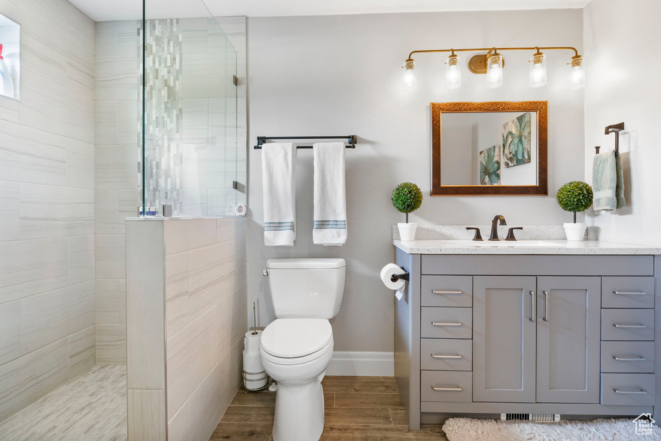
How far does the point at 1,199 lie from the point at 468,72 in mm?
2594

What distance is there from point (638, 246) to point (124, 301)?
286cm

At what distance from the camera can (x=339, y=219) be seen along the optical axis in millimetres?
1957

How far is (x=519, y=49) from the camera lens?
2061 millimetres

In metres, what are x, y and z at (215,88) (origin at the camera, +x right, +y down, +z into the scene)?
(-0.63, -0.71, 1.81)

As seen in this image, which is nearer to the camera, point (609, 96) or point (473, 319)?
point (473, 319)

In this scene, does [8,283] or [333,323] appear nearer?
[8,283]

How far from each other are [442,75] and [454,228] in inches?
38.0

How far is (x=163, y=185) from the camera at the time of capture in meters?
1.31

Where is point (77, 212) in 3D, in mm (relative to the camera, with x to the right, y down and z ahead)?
(-1513, -50, 1994)

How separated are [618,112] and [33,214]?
3143mm

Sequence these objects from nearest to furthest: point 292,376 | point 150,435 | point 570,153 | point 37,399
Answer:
point 150,435 → point 292,376 → point 37,399 → point 570,153

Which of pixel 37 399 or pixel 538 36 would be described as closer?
pixel 37 399

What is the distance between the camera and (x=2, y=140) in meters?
1.56

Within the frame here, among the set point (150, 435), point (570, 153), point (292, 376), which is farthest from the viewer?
point (570, 153)

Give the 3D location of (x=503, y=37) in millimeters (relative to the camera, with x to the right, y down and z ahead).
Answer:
(1078, -1145, 2080)

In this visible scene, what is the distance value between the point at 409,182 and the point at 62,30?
221cm

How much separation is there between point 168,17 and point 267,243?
1.18 m

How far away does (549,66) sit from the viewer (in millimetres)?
2076

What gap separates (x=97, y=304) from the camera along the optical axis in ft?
6.95

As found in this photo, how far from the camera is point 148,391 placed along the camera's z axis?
1179mm

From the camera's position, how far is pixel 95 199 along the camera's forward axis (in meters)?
2.11

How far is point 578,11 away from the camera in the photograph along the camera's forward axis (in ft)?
6.76
